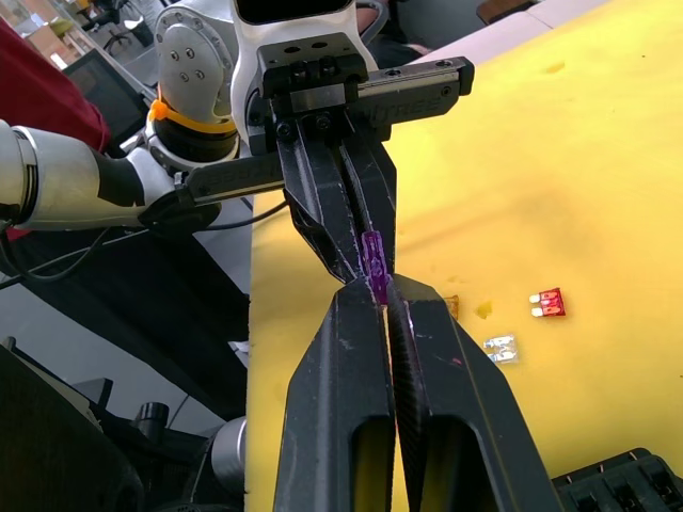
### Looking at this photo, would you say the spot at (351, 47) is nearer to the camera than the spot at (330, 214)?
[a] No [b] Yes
[a] No

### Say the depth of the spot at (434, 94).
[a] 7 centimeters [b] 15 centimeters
[b] 15 centimeters

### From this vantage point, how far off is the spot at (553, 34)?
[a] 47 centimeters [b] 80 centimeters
[a] 47 centimeters

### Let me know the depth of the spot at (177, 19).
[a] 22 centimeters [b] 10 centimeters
[a] 22 centimeters

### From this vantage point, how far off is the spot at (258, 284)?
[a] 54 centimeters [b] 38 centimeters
[b] 38 centimeters

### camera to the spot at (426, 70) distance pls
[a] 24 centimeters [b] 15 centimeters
[b] 15 centimeters

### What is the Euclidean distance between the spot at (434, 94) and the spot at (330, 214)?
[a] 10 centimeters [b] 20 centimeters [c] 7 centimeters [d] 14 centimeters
[c] 7 centimeters

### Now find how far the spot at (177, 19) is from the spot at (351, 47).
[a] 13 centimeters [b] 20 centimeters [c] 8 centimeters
[a] 13 centimeters

